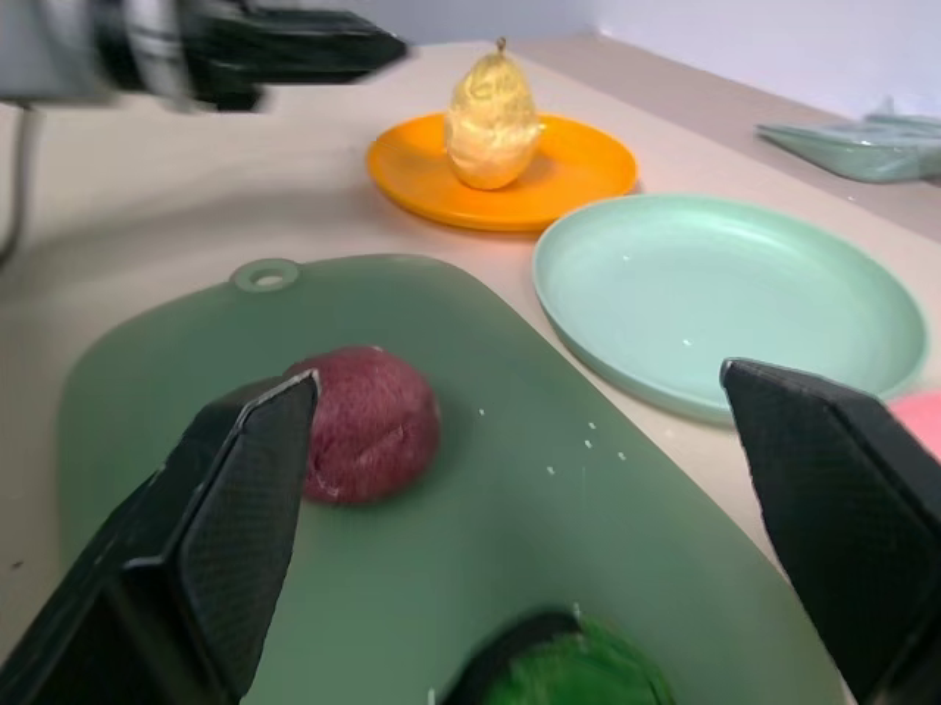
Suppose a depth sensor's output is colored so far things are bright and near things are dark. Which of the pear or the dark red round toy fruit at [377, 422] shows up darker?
The dark red round toy fruit
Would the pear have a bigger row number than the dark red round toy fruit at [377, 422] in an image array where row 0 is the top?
No
